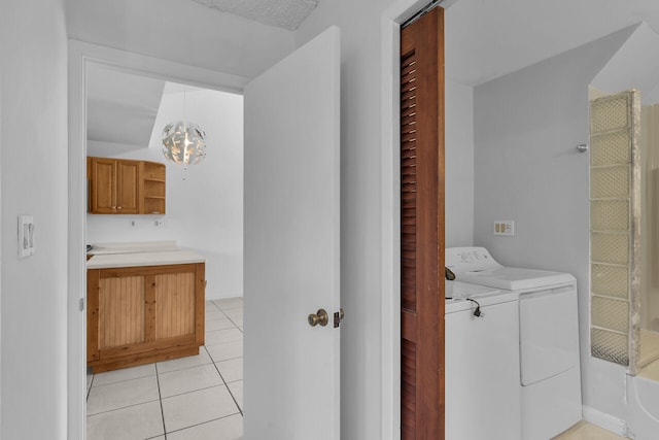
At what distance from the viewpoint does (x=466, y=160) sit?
2742 mm

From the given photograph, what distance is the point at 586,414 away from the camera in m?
2.03

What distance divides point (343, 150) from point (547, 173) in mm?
1698

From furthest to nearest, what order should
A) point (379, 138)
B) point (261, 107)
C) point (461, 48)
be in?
1. point (461, 48)
2. point (261, 107)
3. point (379, 138)

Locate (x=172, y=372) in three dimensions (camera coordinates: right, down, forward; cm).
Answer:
(-143, 138, 302)

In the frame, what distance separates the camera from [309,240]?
1.38 m

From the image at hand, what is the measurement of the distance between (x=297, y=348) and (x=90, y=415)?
6.25 feet

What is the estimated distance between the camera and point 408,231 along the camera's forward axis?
4.14 ft

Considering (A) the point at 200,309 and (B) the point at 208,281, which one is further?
(B) the point at 208,281

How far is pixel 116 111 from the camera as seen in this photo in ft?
11.3

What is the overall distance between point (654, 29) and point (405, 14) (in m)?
1.75

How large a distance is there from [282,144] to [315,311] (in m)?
0.76

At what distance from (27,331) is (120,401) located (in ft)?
7.59

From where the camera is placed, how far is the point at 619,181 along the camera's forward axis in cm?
211

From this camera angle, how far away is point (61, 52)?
1.30 metres

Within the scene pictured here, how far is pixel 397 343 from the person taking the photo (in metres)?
1.25

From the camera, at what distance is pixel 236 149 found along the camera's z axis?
6020mm

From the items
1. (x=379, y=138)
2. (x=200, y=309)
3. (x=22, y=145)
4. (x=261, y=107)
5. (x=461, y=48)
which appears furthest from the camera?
(x=200, y=309)

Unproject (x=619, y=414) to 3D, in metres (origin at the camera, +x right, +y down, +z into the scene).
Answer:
(1.70, 1.14, 1.96)

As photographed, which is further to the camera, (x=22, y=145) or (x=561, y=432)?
(x=561, y=432)

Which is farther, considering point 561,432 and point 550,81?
point 550,81

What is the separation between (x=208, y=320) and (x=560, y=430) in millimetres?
4022

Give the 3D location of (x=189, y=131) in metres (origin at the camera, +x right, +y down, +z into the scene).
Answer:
(-1.55, -0.99, 3.71)
